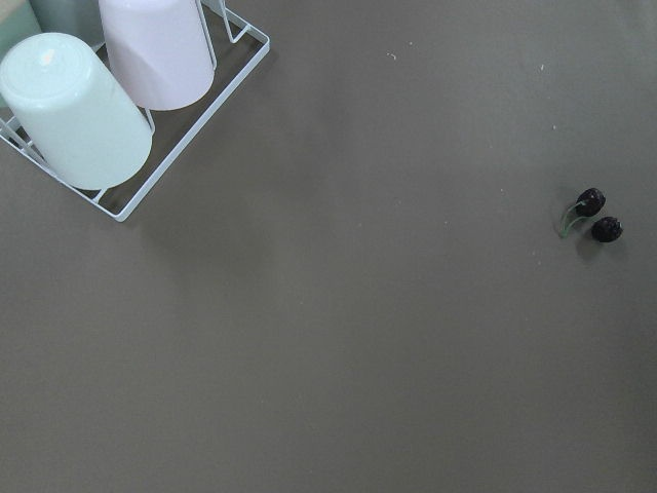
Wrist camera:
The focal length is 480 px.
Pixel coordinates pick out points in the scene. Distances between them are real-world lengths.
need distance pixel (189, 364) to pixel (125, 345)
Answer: 56 mm
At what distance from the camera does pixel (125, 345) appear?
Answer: 410 mm
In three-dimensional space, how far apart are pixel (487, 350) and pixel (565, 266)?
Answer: 122 mm
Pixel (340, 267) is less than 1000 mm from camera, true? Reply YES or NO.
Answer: YES
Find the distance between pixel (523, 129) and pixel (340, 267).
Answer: 255 mm
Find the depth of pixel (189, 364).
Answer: 413 mm
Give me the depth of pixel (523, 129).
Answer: 515 mm
